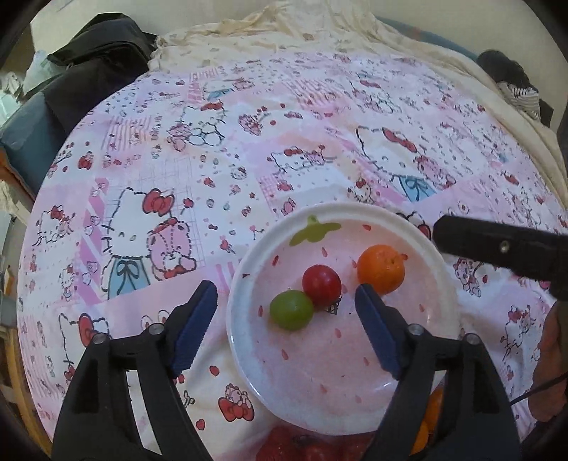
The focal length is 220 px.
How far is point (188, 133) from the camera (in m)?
0.270
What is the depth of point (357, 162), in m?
0.227
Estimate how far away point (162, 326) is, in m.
0.070
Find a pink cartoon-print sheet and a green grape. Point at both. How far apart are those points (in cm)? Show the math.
Pink cartoon-print sheet: pixel (249, 160), depth ~ 24.4 cm
Green grape: pixel (292, 309), depth ~ 14.8 cm
Offset in the image plane ~ 14.5 cm
Depth offset = 24.4 - 14.8 = 9.6 cm
Total distance = sqrt(offset in the image plane**2 + depth offset**2) = sqrt(14.5**2 + 9.6**2) = 17.4 cm
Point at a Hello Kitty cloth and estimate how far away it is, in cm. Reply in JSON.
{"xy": [178, 170], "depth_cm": 22.9}
